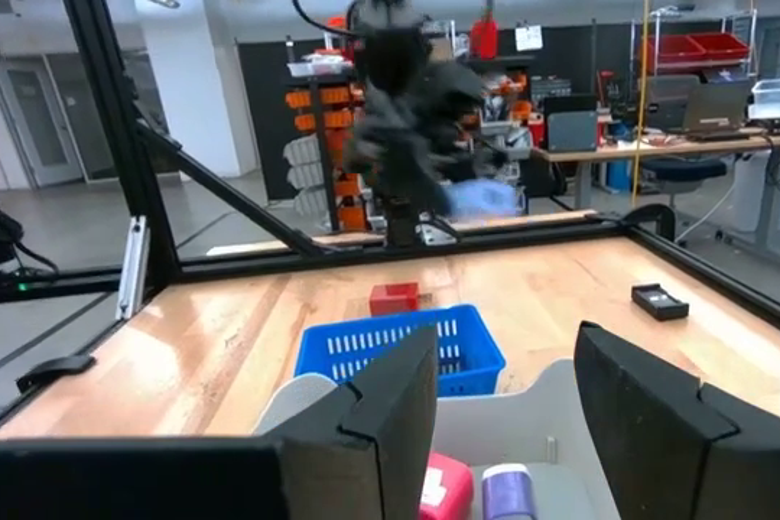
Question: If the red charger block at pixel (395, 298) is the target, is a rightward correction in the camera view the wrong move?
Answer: Yes

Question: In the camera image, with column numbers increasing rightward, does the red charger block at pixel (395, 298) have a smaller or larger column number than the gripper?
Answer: Smaller

